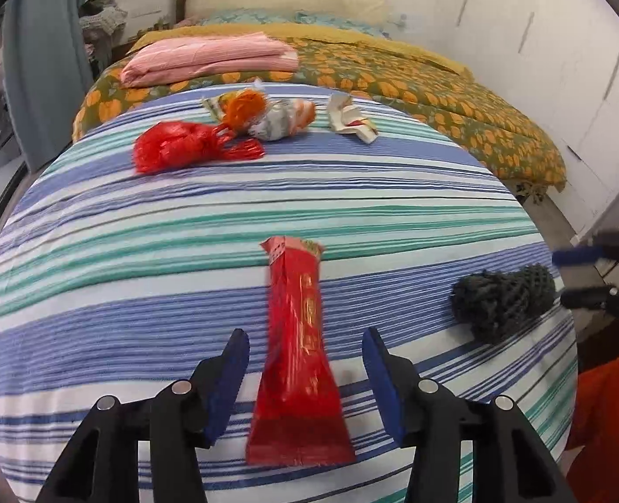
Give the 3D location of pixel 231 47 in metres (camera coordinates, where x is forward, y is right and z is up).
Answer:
(0.388, -0.144, 0.392)

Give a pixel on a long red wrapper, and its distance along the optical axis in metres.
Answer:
(298, 355), 0.105 metres

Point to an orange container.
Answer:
(610,416)

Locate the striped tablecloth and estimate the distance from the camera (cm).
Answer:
(132, 284), 14.5 cm

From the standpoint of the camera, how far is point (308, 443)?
8.7 cm

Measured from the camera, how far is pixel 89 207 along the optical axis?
7.08 inches

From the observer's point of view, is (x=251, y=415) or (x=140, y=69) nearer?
(x=251, y=415)

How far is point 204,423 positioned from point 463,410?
0.077m

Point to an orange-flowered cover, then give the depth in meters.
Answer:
(461, 104), 0.592 meters

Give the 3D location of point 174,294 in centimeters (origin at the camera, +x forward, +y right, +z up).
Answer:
(14.7, -8.2, -2.5)

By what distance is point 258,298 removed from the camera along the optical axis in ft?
0.510

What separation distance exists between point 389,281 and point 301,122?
0.195 m

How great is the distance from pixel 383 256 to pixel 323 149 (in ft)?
0.487

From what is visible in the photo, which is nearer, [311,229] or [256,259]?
[256,259]

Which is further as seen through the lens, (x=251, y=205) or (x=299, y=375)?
(x=251, y=205)

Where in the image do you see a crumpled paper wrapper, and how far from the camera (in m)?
(351, 120), 0.324 m

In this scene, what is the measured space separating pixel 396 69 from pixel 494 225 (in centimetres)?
72.2

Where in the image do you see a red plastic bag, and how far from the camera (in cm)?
(180, 146), 20.6 cm

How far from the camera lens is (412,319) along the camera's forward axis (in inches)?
6.39

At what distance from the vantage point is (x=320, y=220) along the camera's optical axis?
20.5 cm

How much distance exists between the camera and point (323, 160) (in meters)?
0.263

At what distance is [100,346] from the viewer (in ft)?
0.378

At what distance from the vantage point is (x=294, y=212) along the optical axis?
206 mm
